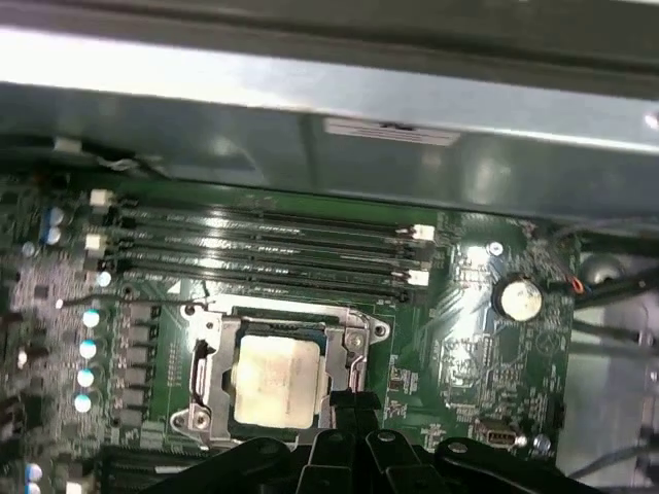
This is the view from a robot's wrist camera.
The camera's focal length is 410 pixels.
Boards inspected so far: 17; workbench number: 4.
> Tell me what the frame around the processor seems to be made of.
It seems to be made of silvery metal.
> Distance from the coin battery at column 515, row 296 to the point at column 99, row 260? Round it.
~20 cm
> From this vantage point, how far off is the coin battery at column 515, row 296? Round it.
~20 cm
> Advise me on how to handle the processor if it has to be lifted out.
Hold it gently by its edges.
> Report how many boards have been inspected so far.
17 boards
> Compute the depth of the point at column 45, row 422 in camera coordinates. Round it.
~20 cm
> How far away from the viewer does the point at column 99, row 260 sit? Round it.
~18 cm
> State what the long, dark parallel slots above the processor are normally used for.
They are normally used to hold memory modules.
